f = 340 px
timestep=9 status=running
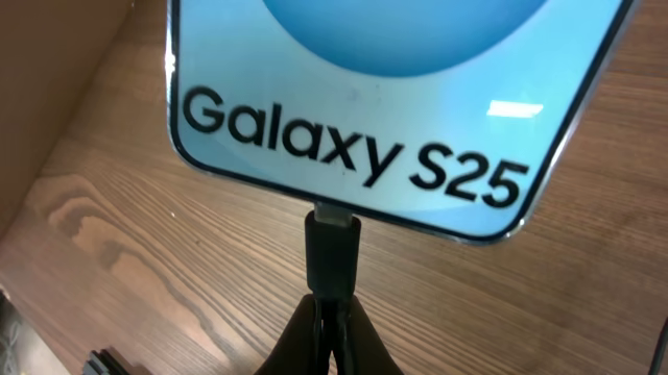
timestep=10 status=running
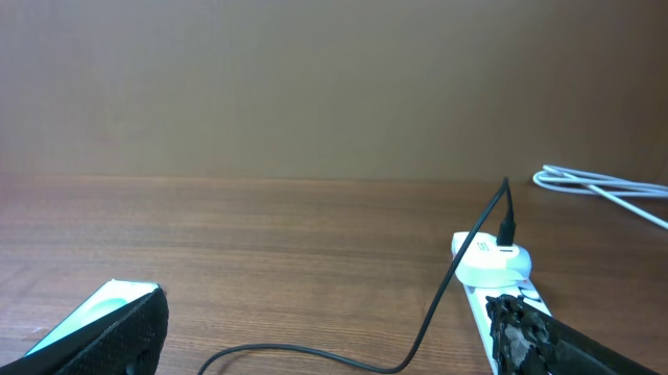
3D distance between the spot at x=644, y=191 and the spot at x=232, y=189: 0.713 m
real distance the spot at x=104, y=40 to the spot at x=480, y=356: 0.721 m
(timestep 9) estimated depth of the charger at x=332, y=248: 0.080 m
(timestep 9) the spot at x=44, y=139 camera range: 0.663 m
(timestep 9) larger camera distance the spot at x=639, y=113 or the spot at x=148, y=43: the spot at x=148, y=43
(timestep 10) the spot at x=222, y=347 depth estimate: 0.308 m
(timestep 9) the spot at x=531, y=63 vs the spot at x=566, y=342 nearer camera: the spot at x=531, y=63
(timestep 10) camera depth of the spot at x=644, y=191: 0.568 m
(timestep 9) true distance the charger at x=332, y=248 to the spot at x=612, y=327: 0.296 m
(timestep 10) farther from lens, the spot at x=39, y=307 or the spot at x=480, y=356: the spot at x=39, y=307
